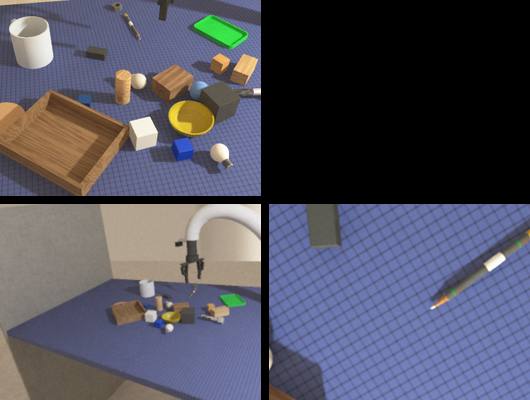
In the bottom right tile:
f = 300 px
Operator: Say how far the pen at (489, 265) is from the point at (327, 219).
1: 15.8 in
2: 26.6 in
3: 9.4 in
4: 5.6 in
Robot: 4
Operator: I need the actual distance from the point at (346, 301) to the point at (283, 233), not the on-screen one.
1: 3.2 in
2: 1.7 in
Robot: 1
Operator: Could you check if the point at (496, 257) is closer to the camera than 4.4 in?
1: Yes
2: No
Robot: 2
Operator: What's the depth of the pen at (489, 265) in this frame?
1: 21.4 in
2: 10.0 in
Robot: 2
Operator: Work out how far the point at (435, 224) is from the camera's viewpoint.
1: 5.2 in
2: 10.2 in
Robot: 2
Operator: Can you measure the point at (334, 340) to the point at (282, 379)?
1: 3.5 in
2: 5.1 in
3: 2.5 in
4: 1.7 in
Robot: 3
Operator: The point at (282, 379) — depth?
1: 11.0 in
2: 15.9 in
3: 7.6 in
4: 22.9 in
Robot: 1
